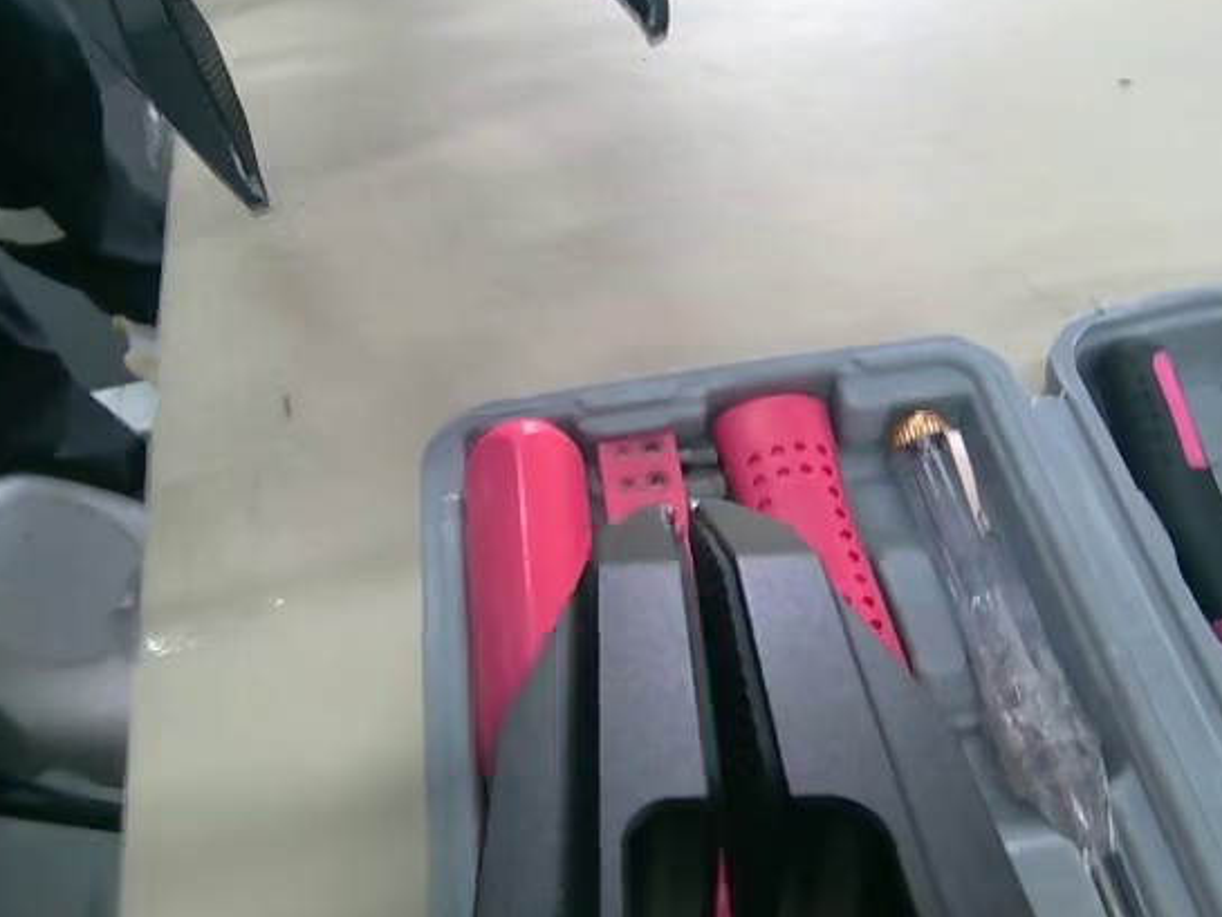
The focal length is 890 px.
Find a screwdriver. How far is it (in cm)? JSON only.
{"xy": [1037, 727], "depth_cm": 14.6}
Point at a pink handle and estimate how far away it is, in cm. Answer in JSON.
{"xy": [530, 514], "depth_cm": 16.5}
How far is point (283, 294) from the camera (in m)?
0.238
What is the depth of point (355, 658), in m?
0.177
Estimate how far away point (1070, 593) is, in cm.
15.6
